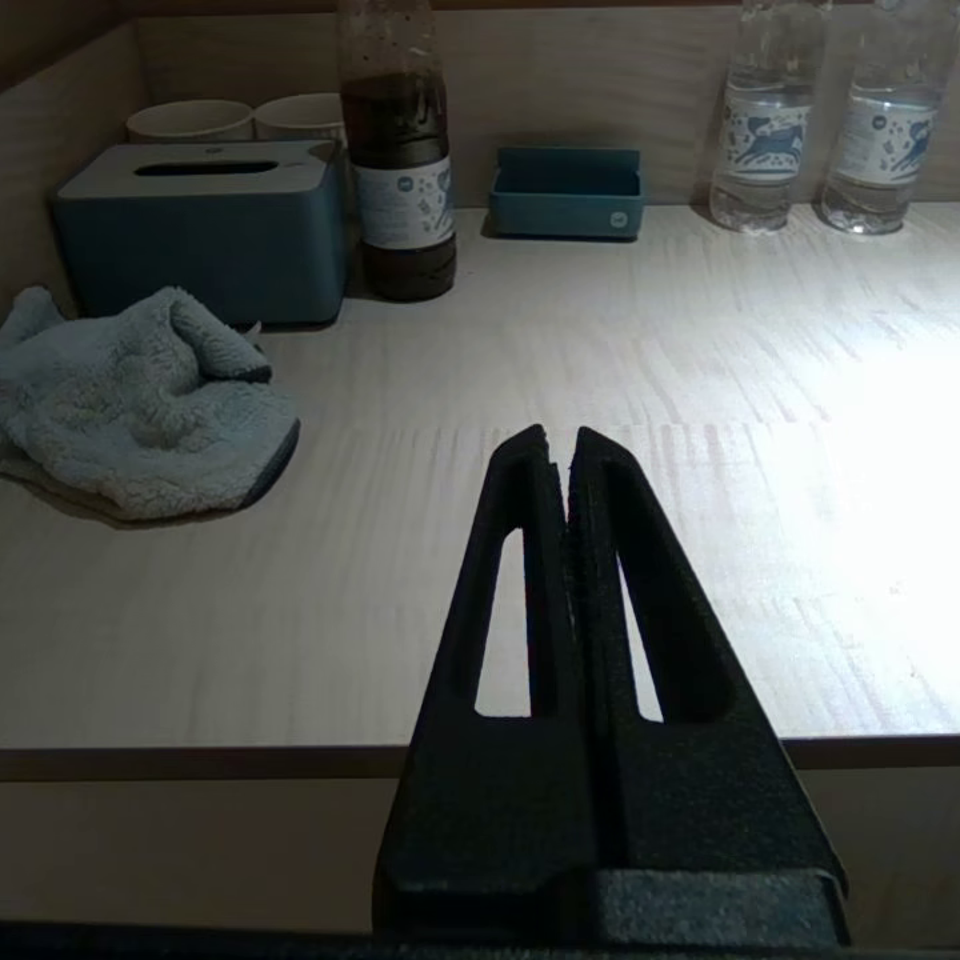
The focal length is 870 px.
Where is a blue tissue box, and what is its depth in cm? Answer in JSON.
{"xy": [210, 218], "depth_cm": 50.3}
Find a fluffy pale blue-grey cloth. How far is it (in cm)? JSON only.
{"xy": [144, 424], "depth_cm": 43.0}
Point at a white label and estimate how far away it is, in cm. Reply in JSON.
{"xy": [400, 195], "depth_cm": 53.3}
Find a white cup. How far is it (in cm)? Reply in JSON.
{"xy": [187, 122], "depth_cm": 62.0}
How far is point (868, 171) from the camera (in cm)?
63.6
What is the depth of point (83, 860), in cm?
35.2
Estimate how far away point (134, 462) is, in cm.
42.3
